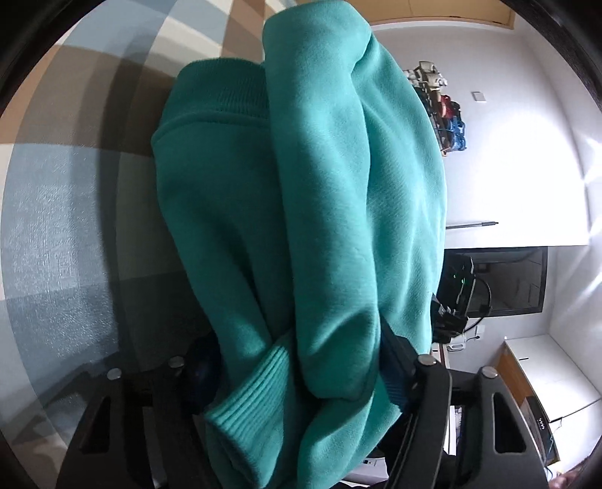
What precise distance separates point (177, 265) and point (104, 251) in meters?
0.04

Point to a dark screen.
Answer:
(508, 280)

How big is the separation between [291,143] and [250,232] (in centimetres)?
3.3

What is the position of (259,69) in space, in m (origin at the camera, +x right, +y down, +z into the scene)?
(-0.017, -0.077, 0.073)

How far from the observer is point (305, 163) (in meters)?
0.07

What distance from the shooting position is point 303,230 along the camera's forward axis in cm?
7.3

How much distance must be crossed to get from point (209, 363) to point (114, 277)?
52 mm

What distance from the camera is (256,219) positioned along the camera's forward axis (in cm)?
7.9

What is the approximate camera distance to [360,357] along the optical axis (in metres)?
0.08

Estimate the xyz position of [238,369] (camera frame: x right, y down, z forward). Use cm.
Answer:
(-2.2, 4.2, 7.5)

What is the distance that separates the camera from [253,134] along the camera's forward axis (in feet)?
0.25

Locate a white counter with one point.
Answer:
(557, 380)

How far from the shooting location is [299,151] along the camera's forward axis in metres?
0.07

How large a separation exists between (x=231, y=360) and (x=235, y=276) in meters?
0.03

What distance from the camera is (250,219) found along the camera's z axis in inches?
3.09

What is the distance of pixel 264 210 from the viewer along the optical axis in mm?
79
